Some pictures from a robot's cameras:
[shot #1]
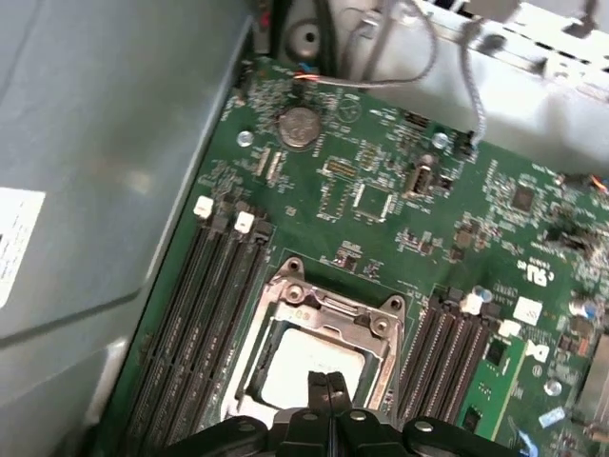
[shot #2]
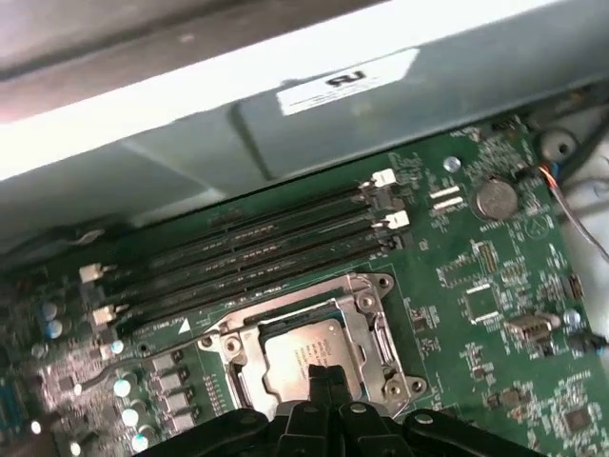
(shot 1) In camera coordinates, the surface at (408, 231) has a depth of 194 mm.
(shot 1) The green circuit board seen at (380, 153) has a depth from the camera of 195 mm.
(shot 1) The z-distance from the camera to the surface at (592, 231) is 196 mm.
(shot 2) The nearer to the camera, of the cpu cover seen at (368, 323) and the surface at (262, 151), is the surface at (262, 151).
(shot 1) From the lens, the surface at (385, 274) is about 193 mm away.
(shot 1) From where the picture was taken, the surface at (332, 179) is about 194 mm away.
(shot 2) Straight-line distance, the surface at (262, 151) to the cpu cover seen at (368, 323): 107 mm.
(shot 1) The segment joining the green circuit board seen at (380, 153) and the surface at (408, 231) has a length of 43 mm.
